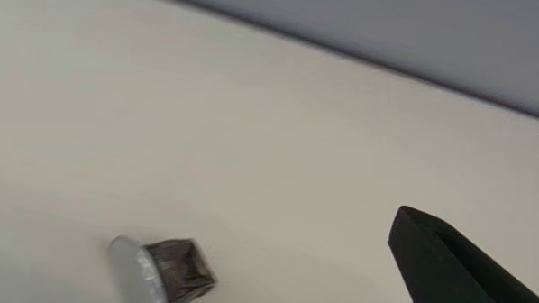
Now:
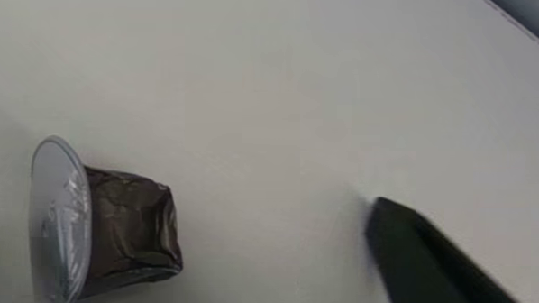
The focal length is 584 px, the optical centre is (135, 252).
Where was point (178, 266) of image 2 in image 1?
[213, 281]
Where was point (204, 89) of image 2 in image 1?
[190, 180]
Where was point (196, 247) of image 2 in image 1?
[217, 268]
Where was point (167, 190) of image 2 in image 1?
[190, 241]
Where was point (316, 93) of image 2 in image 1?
[253, 160]
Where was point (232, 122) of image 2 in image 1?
[213, 192]
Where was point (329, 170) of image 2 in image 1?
[276, 199]
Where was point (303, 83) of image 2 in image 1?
[243, 157]
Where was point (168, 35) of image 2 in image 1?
[160, 158]
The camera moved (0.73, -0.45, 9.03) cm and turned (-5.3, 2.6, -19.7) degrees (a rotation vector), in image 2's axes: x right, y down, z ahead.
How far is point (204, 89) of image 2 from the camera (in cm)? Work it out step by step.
Same point in image 1: (190, 180)
Lens distortion: small
Corrected for the turn = (190, 180) rotated by (5.3, -2.6, 19.7) degrees = (195, 144)
Parallax in y = 144 - 89 = 55 px
Pixels from centre = 144 - 252 = -108 px
Depth = (focal length * move down - pixels from centre * move ahead) / parallax = (584 * (-0.45) - (-108) * 9.03) / 55 = (-262.8 - (-975.24)) / 55 = 712.44 / 55 = 13.0 cm
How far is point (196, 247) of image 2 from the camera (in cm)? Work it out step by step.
Same point in image 1: (217, 268)
Lens distortion: small
Corrected for the turn = (217, 268) rotated by (5.3, -2.6, 19.7) degrees = (190, 237)
Parallax in y = 237 - 247 = -10 px
Pixels from centre = 237 - 252 = -15 px
Depth = (focal length * move down - pixels from centre * move ahead) / parallax = (584 * (-0.45) - (-15) * 9.03) / (-10) = (-262.8 - (-135.45)) / (-10) = -127.35 / (-10) = 12.7 cm
